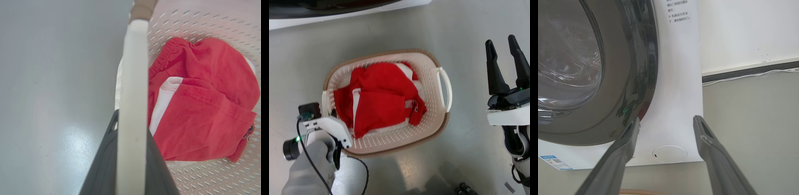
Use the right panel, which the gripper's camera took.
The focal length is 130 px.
Seen from the camera, the surface at (x=733, y=29) lies at a depth of 52 centimeters.
A string stretched from the surface at (x=660, y=19) to the surface at (x=733, y=29) would measure 48 centimeters.
The surface at (x=689, y=84) has a depth from the camera of 21 centimeters.
The distance between the lens and the surface at (x=660, y=19) is 15 centimeters.
The surface at (x=750, y=41) has a depth from the camera of 55 centimeters.
Comparing how far the surface at (x=699, y=90) and the surface at (x=674, y=18) are from the camera, the nearer is the surface at (x=674, y=18).
The estimated depth of the surface at (x=680, y=22) from the camera is 16 centimeters.
